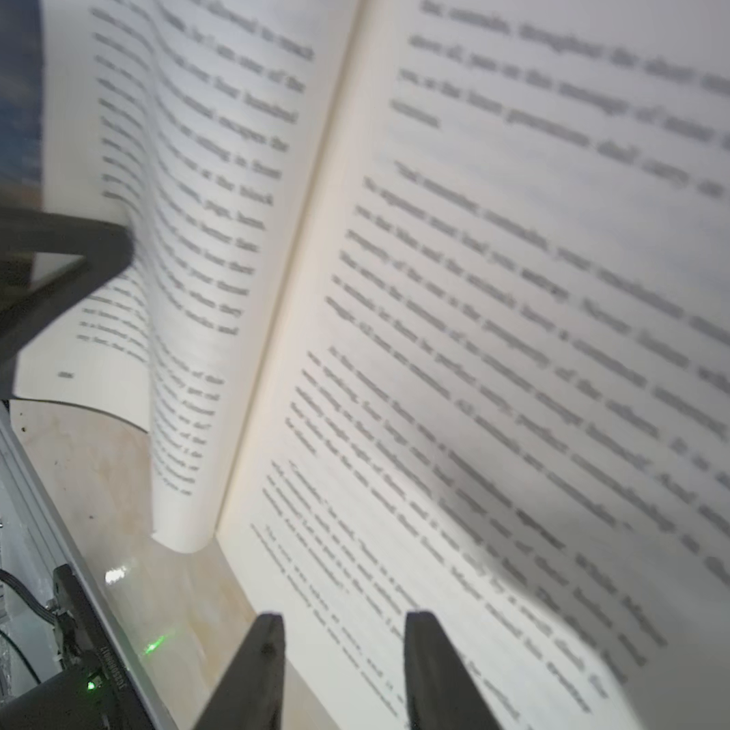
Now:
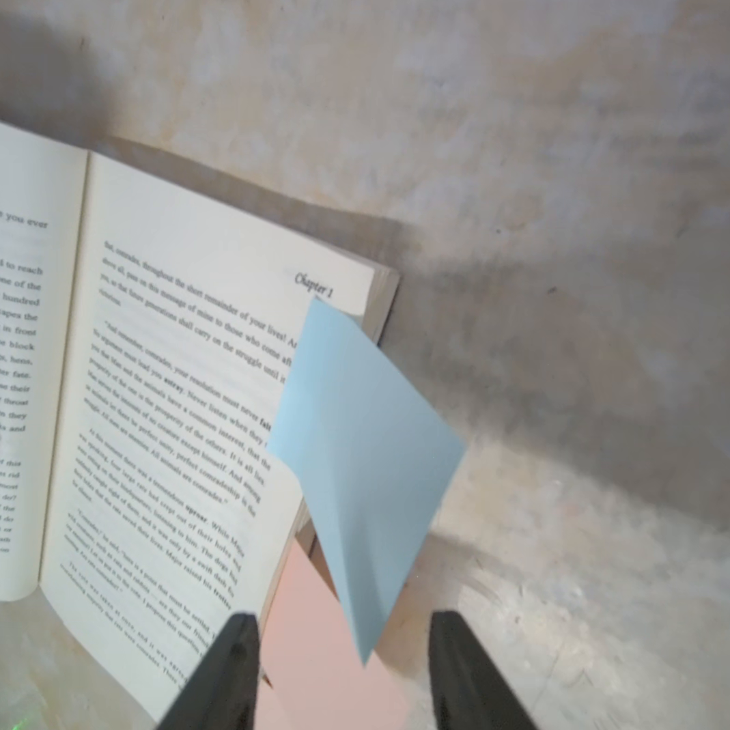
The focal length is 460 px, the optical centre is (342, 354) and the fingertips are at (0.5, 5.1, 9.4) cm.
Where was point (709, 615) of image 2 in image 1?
out of view
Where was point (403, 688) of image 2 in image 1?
out of view
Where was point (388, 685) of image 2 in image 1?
out of view
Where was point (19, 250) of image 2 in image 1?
[287, 3]
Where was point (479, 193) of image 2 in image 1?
out of view
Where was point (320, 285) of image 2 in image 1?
out of view
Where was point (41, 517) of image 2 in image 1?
[232, 453]
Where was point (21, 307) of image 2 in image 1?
[269, 123]
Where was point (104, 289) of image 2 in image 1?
[403, 100]
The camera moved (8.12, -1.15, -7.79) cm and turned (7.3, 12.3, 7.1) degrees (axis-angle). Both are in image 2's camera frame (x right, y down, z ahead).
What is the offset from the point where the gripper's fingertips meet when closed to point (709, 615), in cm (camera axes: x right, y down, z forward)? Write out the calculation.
Match in image 1: out of view, so can't triangulate
Estimated depth: about 11.1 cm
Right of the camera: about 8.9 cm
Down from the camera: about 5.9 cm
Offset = (right, down, depth) - fingertips = (8.9, 5.9, 11.1) - (0.5, 5.1, 9.4) = (8.4, 0.8, 1.7) cm
Between the fingers? no
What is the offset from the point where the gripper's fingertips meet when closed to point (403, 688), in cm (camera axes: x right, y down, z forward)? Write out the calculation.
Match in image 1: out of view, so can't triangulate
Estimated depth: about 15.4 cm
Right of the camera: about 2.1 cm
Down from the camera: about 10.4 cm
Offset = (right, down, depth) - fingertips = (2.1, 10.4, 15.4) - (0.5, 5.1, 9.4) = (1.6, 5.3, 6.0) cm
Between the fingers? no
